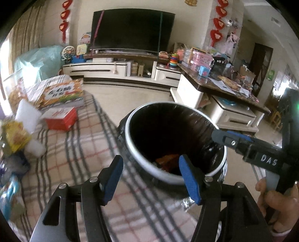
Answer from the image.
### depth check: the round bin at pixel [131, 141] vs the orange snack wrapper at pixel [166, 160], which is farther
Tell me briefly.
The orange snack wrapper, I'd say.

### How far away does the plaid cloth at pixel [78, 154] sit from the point where this was shot (inches)? Answer in a sentence.
The plaid cloth at pixel [78, 154] sits about 6.2 inches away.

### Camera-to-picture book at pixel [62, 94] range (inches)? Tell me briefly.
Maybe 9.9 inches.

### Is the red box at pixel [61, 119] less than 15 inches away from where the picture was taken? Answer yes or no.
yes

### the depth at the surface at [174, 54] (inches)? Tell me briefly.
Around 52.4 inches.

### Between the red box at pixel [61, 119] and the round bin at pixel [131, 141], how far is it (inches)? Answer in a sentence.
That's roughly 5.6 inches.

### Is it the surface at [156, 200] or the surface at [94, 136] that's farther from the camera? Tell me briefly.
Looks like the surface at [94, 136].

### Camera-to-surface at [87, 138] range (inches)? Tell me briefly.
Approximately 7.0 inches.

